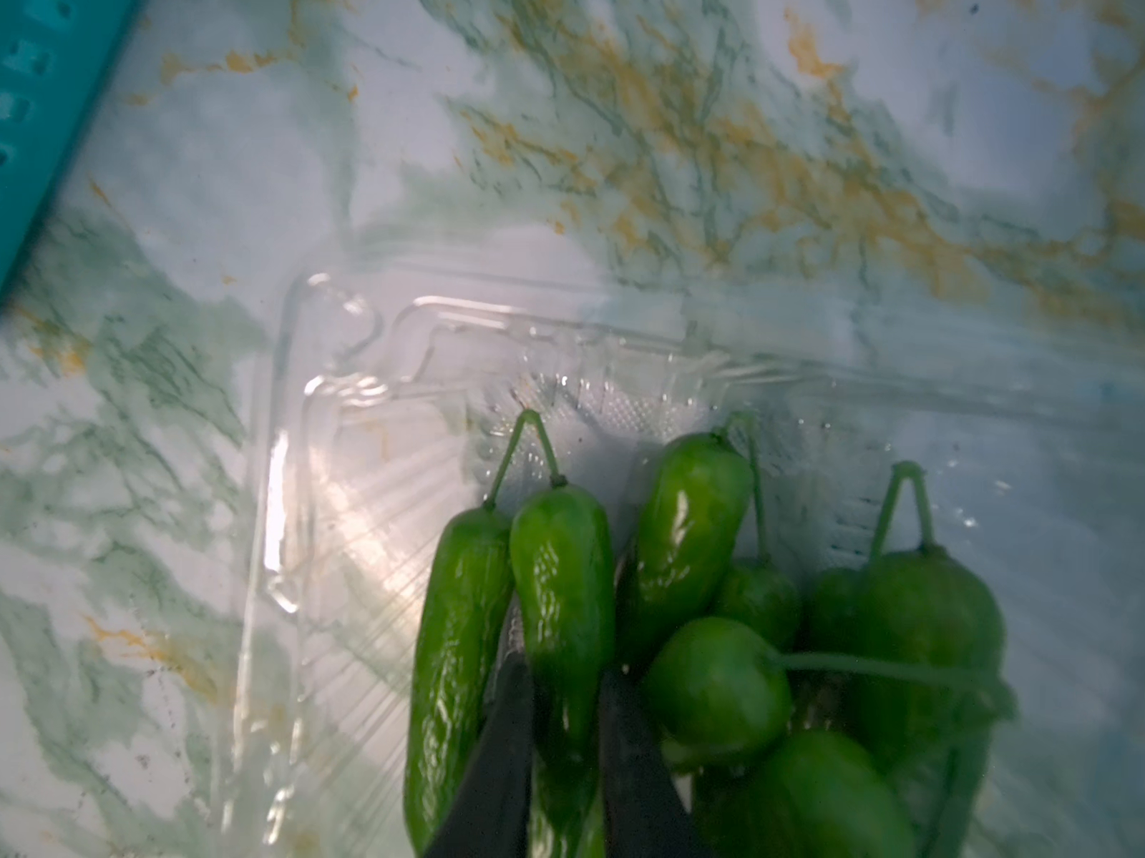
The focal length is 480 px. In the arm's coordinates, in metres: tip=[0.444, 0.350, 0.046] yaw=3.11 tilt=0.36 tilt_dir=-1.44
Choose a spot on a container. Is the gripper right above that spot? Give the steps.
Container: pixel (1053, 433)
Spot straight below the gripper: (552, 694)
Offset right in the image ~ 0.115 m
Offset up in the image ~ 0.047 m
Image right, in the arm's axes = (cos(yaw), sin(yaw)) = (cos(3.11), sin(3.11)) = (-1.000, 0.032)
Image up, in the arm's axes = (-sin(yaw), cos(yaw)) = (-0.032, -1.000)
Move = offset right * image right + offset up * image up = 0.115 * (-1.000, 0.032) + 0.047 * (-0.032, -1.000) = (-0.117, -0.043) m
Target = tip + move = (0.444, 0.350) + (-0.117, -0.043) = (0.327, 0.307) m
Length of the move = sqrt((-0.117)**2 + (-0.043)**2) = 0.125 m
Lined up (within 0.02 m)? 0.125 >= 0.02, so no
